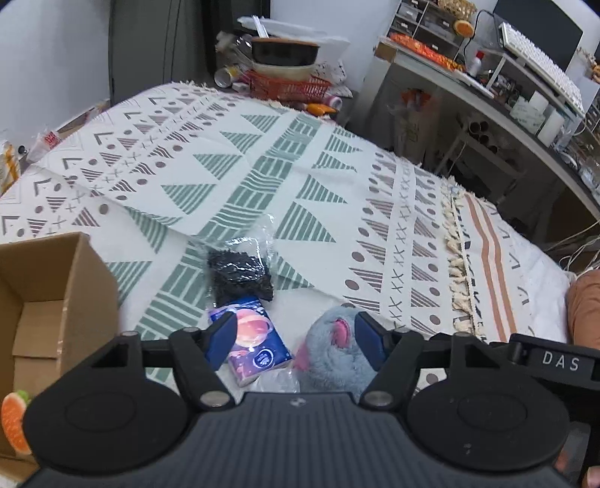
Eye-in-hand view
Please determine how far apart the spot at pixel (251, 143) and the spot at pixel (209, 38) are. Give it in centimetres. Around 45.8 cm.
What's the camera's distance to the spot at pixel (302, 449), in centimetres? Around 4.4 cm.
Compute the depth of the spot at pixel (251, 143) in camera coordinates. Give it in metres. Around 0.448 m.
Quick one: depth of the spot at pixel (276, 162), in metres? Around 0.424 m.
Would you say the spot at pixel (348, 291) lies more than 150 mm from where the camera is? Yep.
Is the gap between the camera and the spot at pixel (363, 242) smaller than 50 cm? Yep.
